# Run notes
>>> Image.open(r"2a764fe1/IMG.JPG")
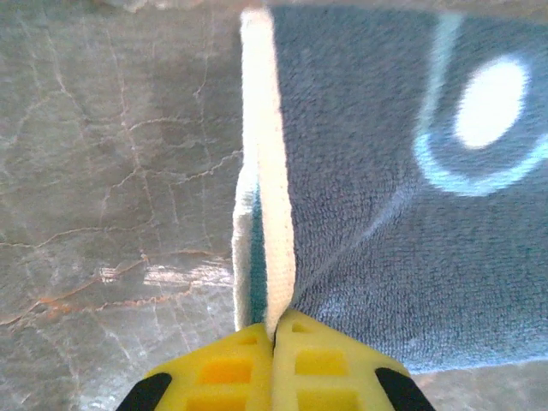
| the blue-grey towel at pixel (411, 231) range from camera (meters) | 0.123 |
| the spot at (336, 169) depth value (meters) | 0.114 |
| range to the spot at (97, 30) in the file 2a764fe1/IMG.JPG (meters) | 0.093 |
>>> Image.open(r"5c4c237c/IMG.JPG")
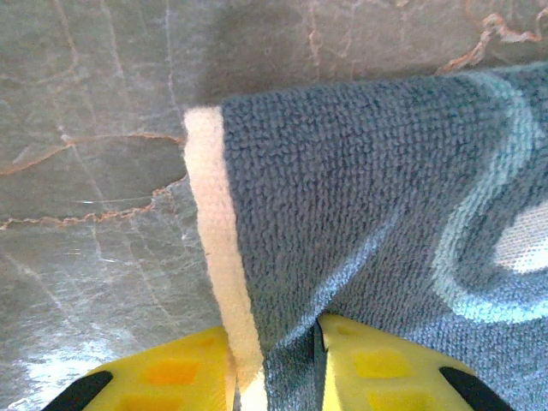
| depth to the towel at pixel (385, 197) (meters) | 0.079 |
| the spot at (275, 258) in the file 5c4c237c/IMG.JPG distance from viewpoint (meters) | 0.082 |
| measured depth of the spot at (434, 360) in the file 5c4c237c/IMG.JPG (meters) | 0.066 |
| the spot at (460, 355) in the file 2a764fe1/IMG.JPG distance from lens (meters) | 0.137 |
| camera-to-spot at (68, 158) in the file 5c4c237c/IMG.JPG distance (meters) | 0.068 |
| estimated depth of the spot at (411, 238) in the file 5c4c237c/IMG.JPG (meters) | 0.087 |
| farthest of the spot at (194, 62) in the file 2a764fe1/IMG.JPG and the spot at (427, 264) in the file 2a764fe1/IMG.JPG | spot at (427, 264) in the file 2a764fe1/IMG.JPG |
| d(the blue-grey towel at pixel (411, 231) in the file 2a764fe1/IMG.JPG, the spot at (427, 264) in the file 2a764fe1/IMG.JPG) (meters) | 0.015 |
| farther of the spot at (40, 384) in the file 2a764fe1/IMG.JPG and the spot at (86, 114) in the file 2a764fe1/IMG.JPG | spot at (40, 384) in the file 2a764fe1/IMG.JPG |
